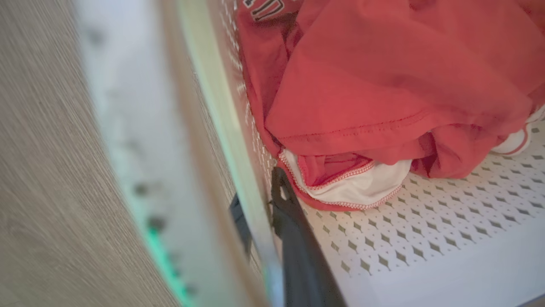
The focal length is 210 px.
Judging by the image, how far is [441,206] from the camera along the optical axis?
0.158m

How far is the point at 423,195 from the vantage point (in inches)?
6.63

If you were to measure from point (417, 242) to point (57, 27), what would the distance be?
32.3cm

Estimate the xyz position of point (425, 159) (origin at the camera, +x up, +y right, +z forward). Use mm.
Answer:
(-11, 129, 170)

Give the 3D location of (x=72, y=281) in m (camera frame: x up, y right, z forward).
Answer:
(-0.158, -0.232, 0.227)

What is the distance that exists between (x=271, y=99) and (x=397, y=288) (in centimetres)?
14.2

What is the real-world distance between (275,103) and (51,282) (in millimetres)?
332

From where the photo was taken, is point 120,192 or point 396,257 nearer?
point 396,257

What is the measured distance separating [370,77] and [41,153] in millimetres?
283

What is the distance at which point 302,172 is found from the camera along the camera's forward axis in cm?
15.2

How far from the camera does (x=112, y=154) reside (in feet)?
0.628

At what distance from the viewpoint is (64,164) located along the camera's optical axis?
0.189m

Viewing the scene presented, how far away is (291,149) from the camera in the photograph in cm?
14.6

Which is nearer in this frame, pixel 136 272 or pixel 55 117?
pixel 55 117

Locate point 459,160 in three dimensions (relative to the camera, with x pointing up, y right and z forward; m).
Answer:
(-0.010, 0.141, 0.150)

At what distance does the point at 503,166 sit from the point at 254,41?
0.750 ft

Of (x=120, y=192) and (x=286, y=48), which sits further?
(x=120, y=192)

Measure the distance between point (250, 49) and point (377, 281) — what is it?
165 mm

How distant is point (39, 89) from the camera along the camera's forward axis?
0.554 feet

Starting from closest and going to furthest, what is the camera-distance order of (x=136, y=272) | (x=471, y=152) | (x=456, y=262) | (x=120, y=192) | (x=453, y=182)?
(x=456, y=262)
(x=471, y=152)
(x=453, y=182)
(x=120, y=192)
(x=136, y=272)

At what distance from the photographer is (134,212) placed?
212mm

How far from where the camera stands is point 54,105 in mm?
174

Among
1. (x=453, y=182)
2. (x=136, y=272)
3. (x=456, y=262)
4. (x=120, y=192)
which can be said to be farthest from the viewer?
(x=136, y=272)
